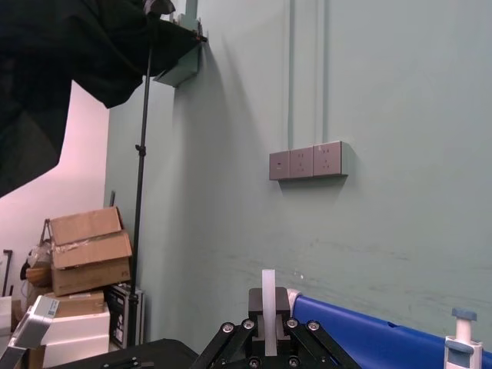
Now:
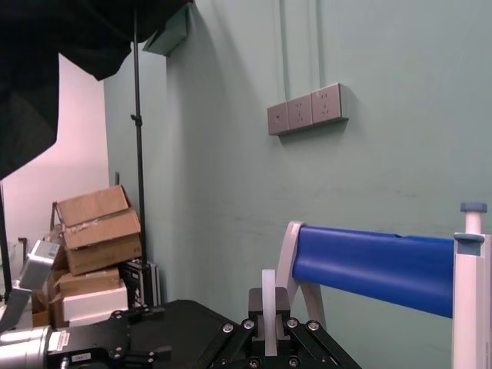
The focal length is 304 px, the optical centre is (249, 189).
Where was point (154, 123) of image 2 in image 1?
[156, 149]
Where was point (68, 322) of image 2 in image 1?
[44, 346]
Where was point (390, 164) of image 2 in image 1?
[385, 224]
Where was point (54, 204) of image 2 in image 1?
[47, 221]
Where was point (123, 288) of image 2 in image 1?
[106, 313]
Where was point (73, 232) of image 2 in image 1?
[62, 251]
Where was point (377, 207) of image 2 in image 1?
[370, 265]
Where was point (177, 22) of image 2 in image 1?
[189, 59]
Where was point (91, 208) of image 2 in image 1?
[84, 228]
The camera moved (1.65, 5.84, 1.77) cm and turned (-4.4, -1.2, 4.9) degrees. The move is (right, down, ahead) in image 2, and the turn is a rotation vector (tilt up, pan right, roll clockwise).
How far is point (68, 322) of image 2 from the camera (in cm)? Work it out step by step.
Same point in image 1: (44, 346)
Lens distortion: small
Corrected for the turn = (44, 346) rotated by (4.4, 1.2, -4.9) degrees = (73, 331)
Parallax in y = 331 - 322 = 9 px, too small to triangulate
Estimated depth ≈ 151.2 cm
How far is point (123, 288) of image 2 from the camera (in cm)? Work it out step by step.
Same point in image 1: (106, 313)
Lens distortion: small
Corrected for the turn = (106, 313) rotated by (4.4, 1.2, -4.9) degrees = (127, 297)
Parallax in y = 297 - 288 = 9 px, too small to triangulate
Estimated depth ≈ 162.9 cm
